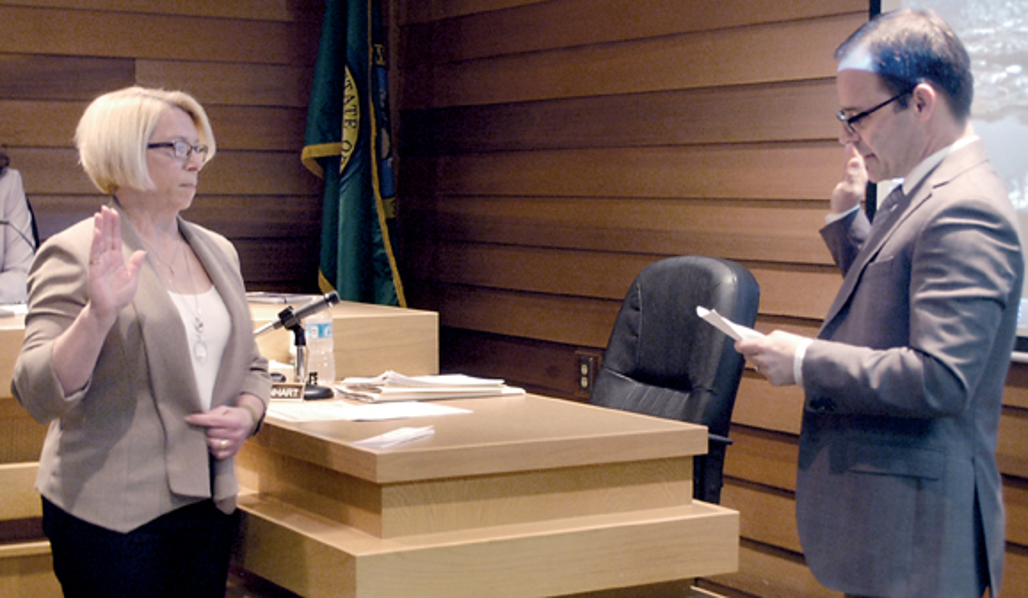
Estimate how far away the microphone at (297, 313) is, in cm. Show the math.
Edges: (255, 334), (338, 295)
Physical size across the view ≈ 20.1 cm
Apparent size = √((338 - 255)² + (334 - 295)²) = 92 px
Focal length ≈ 1150 px
Distance = focal length × physical size / apparent size = 1150 × 20.1 / 92 = 251.2 cm
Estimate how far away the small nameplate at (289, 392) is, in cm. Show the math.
Edges: (270, 391), (304, 391)
Physical size across the view ≈ 7.3 cm
Apparent size = 304 - 270 = 34 px
Distance = focal length × physical size / apparent size = 1150 × 7.3 / 34 = 246.9 cm
